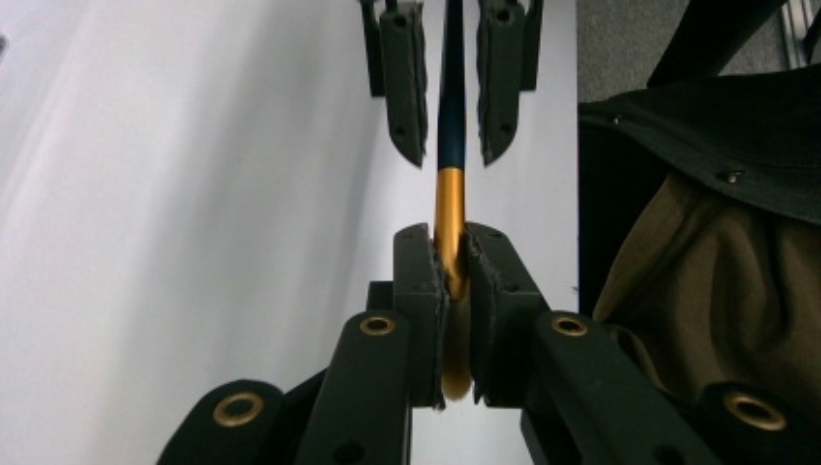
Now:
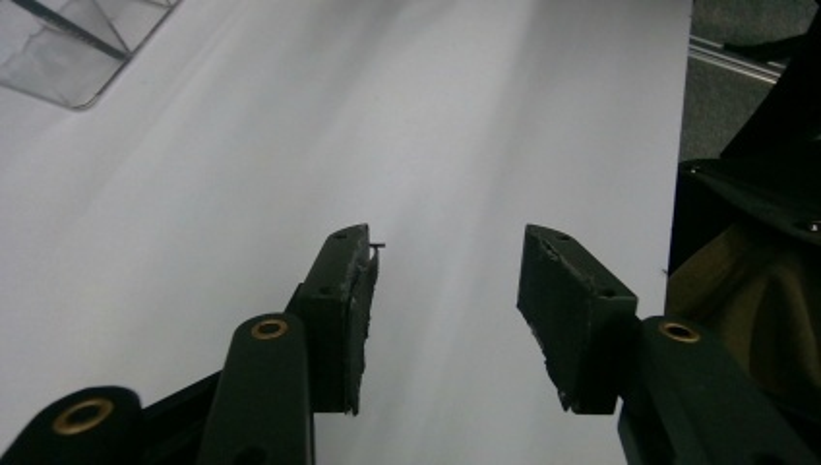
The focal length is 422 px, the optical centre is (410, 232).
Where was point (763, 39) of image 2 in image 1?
out of view
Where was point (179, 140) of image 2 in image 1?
[26, 268]
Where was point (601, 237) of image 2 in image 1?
hidden
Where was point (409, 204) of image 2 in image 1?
[297, 280]
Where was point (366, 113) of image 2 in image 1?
[231, 182]
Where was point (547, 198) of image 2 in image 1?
hidden
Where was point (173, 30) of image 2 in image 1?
out of view
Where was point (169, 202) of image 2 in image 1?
[32, 346]
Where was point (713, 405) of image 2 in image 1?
on the gripper
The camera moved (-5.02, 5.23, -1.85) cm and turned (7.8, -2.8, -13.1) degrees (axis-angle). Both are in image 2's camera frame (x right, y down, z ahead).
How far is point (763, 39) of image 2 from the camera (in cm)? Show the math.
In image 1: out of view, so can't triangulate
Depth by eye ≈ 120.2 cm
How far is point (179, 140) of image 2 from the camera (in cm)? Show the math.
In image 1: (26, 268)
Lens distortion: small
Without the rotation = (26, 268) rotated by (-7.8, 2.8, 13.1) degrees = (55, 240)
Shift in x = 55 - 179 = -124 px
Pixels from centre = 55 - 410 = -355 px
Depth = (focal length × move right - pixels from centre × move ahead) / shift = (422 × (-5.02) - (-355) × (-1.85)) / (-124) = (-2118.44 - 656.75) / (-124) = -2775.19 / (-124) = 22.4 cm
